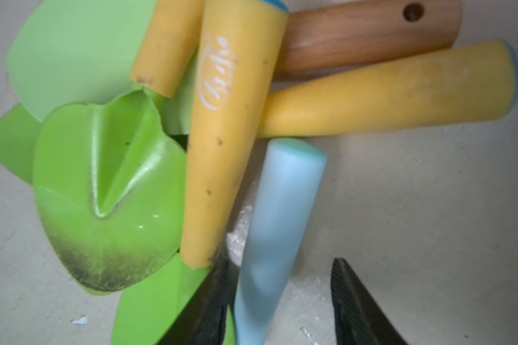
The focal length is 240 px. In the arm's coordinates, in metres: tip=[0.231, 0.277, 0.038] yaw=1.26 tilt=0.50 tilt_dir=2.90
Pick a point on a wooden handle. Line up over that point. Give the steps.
Wooden handle: at (392, 26)
Spot straight below the gripper: (282, 278)
Offset right in the image ≈ 0.038 m
Offset up in the image ≈ 0.088 m
Image right, in the arm's axes = (cos(yaw), sin(yaw)) = (cos(1.26), sin(1.26)) = (0.306, 0.952)
Image up, in the arm's axes = (-sin(yaw), cos(yaw)) = (-0.952, 0.306)
Move = offset right · image right + offset up · image up = 0.038 · (0.306, 0.952) + 0.088 · (-0.952, 0.306) = (-0.072, 0.063) m
New position = tip + move = (0.231, 0.277) + (-0.072, 0.063) = (0.159, 0.340) m
Distance to move = √((-0.072)² + 0.063²) = 0.096 m
Lined up before the move (within 0.02 m)? 0.096 ≥ 0.02, so no
